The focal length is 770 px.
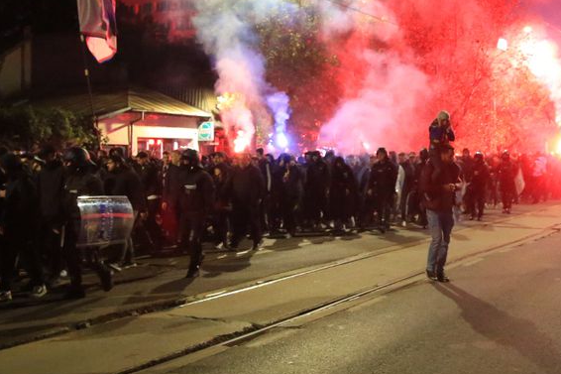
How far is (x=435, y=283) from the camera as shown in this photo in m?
9.99

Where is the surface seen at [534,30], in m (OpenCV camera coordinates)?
(10.96, -6.77, 32.11)

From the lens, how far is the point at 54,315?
27.8ft

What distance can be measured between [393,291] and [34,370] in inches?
180

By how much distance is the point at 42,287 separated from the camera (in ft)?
32.3

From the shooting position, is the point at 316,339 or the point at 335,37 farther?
the point at 335,37

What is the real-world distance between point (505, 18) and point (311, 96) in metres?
8.95

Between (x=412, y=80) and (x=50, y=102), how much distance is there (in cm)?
1493

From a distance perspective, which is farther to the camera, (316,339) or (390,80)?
(390,80)

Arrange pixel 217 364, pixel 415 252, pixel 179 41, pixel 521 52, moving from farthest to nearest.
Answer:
1. pixel 179 41
2. pixel 521 52
3. pixel 415 252
4. pixel 217 364

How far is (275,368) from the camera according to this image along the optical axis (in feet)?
20.2

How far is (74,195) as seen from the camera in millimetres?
9351

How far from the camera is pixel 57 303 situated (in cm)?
922

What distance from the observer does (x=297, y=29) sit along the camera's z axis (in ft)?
108

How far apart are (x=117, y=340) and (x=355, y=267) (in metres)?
5.04

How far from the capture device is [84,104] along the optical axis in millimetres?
30084

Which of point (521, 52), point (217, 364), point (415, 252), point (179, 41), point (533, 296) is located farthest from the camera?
point (179, 41)

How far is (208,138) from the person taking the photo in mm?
29467

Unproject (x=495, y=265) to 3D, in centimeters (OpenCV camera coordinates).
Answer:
(331, 121, 1157)

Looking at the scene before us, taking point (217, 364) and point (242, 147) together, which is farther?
point (242, 147)

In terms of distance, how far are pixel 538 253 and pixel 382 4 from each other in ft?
71.6

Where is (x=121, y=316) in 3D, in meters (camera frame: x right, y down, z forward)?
(-1.64, 1.35, 8.28)

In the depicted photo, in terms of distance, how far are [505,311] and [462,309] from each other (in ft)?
1.56
